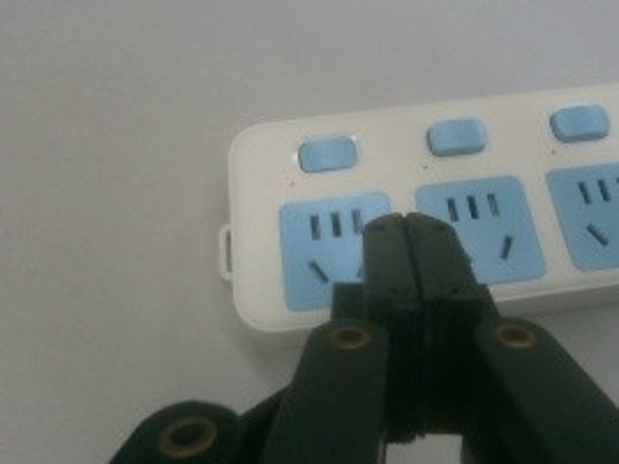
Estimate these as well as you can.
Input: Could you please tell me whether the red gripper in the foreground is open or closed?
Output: The gripper is actually black or very dark rather than red, and its fingers appear to be closed together.
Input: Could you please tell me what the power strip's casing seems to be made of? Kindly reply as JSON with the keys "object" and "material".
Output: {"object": "power strip casing", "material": "plastic"}
Input: The spot at 105,28 and the power strip located at 495,192: which one is nearer to the camera?
Output: The power strip located at 495,192.
Input: Quick one: depth of the spot at 583,171? Use centimetres.
Output: Approximately 15cm.
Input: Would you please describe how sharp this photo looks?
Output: The photo looks somewhat soft and hazy, with slightly blurred fine details.
